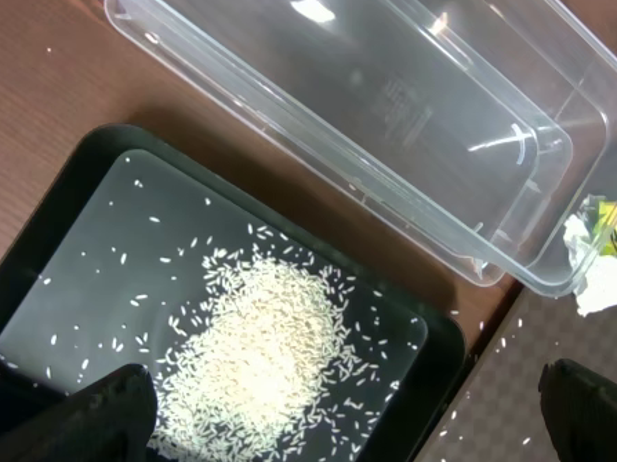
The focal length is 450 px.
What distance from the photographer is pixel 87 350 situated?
293 millimetres

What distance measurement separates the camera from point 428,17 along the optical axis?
309 millimetres

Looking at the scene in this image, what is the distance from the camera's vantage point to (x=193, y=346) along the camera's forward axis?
303 mm

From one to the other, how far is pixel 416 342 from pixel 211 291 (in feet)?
0.501

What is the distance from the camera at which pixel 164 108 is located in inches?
11.56

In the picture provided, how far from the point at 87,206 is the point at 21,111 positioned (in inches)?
2.67

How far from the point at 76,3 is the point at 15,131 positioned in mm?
86

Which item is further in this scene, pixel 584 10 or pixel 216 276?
pixel 584 10

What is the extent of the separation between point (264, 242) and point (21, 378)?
0.170m

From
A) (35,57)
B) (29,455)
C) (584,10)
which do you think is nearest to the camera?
(29,455)

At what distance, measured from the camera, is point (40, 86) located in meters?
0.282

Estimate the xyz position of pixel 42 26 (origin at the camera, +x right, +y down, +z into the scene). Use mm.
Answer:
(-160, -123, 280)

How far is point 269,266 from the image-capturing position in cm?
30.7

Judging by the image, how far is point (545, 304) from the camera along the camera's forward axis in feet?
1.132

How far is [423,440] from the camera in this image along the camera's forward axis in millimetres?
329

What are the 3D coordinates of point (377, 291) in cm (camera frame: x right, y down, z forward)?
(5.0, 4.4, 32.2)

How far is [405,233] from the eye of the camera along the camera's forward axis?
0.322 meters

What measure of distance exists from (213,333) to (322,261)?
0.285 feet

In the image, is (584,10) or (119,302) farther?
(584,10)

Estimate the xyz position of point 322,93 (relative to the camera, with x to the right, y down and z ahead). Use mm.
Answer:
(10, -94, 306)

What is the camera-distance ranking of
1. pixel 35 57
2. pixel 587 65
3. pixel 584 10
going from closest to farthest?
pixel 587 65 < pixel 35 57 < pixel 584 10

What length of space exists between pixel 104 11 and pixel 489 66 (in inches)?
10.18
